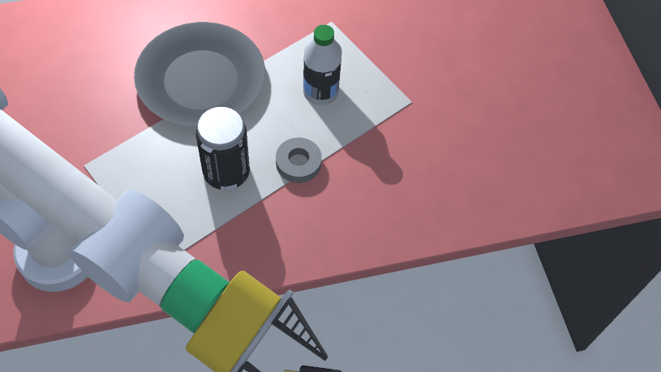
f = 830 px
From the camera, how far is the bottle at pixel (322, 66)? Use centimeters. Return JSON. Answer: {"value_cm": 123}
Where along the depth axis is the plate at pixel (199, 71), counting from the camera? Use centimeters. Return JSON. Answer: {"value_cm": 134}
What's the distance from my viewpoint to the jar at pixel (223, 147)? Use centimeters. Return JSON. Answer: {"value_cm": 113}
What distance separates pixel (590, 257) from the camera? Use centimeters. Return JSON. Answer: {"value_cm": 170}
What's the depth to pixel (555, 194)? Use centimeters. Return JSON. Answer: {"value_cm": 126}
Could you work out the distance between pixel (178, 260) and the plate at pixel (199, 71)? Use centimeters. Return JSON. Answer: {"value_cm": 53}
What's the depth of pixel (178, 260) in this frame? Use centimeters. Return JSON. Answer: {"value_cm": 88}
